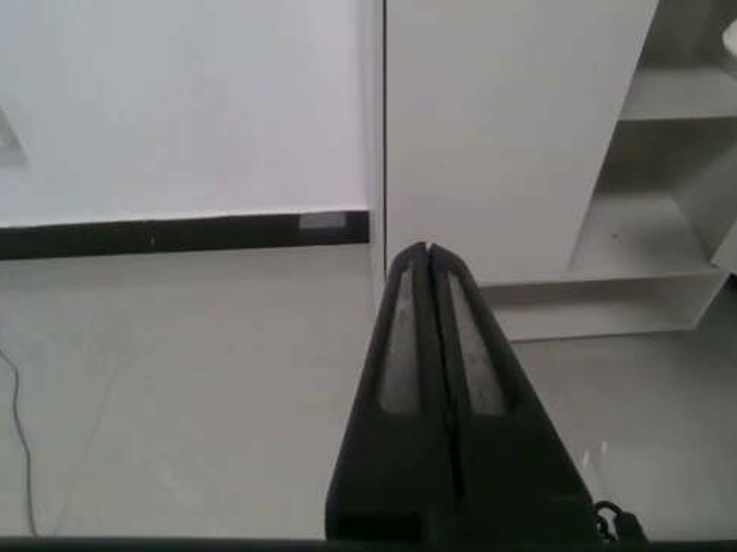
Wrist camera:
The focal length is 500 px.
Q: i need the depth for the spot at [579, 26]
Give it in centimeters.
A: Approximately 41.1 centimetres.
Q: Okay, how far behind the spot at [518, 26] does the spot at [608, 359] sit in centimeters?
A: Approximately 27.1 centimetres.
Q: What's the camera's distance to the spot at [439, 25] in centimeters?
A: Approximately 40.2 centimetres.
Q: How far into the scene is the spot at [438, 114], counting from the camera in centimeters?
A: Approximately 45.3 centimetres.
